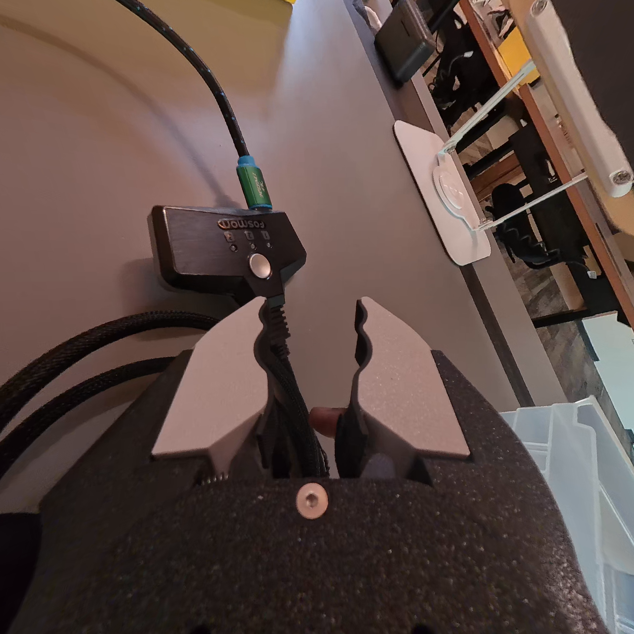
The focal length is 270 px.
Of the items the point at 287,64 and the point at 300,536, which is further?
the point at 287,64

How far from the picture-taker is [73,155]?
5.50 inches

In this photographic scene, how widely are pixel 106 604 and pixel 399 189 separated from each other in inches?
15.13

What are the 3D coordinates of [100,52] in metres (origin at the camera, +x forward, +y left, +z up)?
(0.163, 0.133, 0.163)

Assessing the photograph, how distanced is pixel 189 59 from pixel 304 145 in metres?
0.114

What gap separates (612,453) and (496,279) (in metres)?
0.294

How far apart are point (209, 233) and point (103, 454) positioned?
10.4cm

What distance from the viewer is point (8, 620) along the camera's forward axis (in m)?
0.080

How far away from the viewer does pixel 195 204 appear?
172 mm

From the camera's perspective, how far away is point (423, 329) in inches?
11.04

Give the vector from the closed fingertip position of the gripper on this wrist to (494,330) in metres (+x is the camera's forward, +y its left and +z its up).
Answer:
(0.236, -0.256, -0.027)

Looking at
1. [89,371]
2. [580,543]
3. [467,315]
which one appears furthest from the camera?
[467,315]

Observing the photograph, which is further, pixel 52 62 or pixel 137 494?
pixel 52 62

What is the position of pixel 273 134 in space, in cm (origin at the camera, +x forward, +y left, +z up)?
(23.2, 3.8, 15.9)

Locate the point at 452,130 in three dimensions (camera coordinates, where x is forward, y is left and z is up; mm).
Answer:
(2551, -1303, 1788)

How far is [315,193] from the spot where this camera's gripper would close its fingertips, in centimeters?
14.2

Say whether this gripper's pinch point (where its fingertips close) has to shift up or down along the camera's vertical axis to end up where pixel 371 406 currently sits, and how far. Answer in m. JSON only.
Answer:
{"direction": "down", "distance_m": 0.033}

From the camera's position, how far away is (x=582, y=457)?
0.172 m

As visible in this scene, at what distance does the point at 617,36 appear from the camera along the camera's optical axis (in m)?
0.247

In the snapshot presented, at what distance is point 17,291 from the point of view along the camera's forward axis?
0.374 feet

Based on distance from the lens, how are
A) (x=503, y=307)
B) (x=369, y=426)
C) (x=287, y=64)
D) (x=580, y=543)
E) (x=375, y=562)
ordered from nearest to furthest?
1. (x=375, y=562)
2. (x=369, y=426)
3. (x=580, y=543)
4. (x=287, y=64)
5. (x=503, y=307)

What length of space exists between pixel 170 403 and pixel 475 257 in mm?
448

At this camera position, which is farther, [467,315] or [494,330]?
[494,330]

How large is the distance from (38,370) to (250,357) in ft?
0.243

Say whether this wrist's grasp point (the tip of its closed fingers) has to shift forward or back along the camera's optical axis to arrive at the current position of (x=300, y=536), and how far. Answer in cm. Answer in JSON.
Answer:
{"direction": "back", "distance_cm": 9.9}

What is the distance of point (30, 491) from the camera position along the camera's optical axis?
10.1 centimetres

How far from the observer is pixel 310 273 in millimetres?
213
